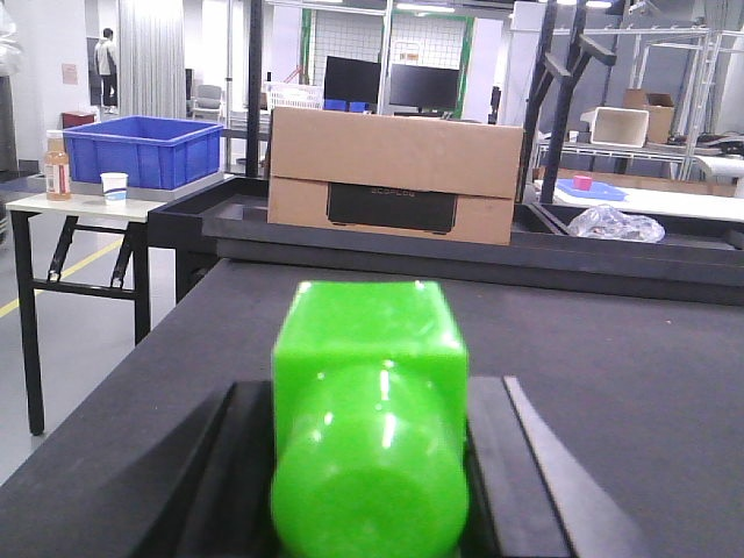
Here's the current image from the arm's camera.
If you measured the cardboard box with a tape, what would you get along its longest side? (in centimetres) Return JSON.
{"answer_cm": 44.3}
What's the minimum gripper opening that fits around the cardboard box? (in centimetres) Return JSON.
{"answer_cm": 20.5}
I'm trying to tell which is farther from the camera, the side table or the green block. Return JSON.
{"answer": "side table"}
